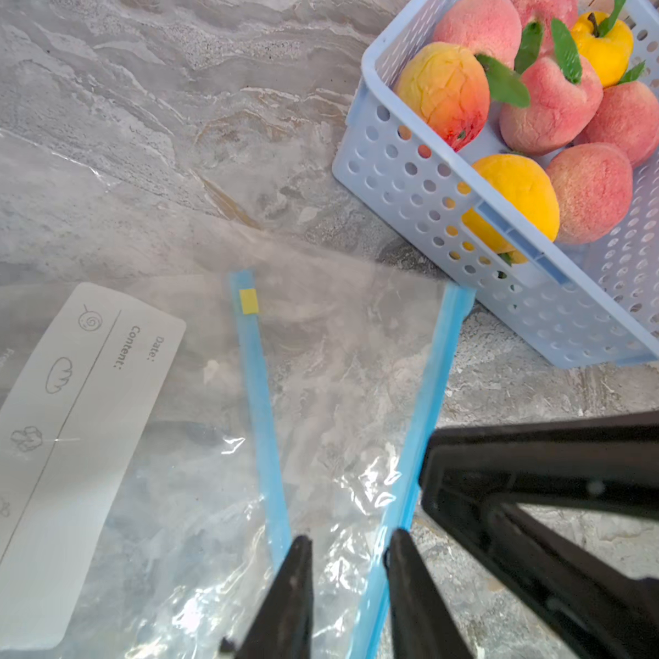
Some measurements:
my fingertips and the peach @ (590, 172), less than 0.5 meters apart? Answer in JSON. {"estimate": true}
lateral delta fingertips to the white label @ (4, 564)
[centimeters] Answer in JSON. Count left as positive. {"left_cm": 14.5}
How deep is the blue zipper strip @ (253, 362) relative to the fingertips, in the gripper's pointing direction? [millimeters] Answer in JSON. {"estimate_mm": 120}
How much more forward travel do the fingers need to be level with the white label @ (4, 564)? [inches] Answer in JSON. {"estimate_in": 1.4}
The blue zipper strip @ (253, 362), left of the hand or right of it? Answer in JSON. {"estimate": "left"}
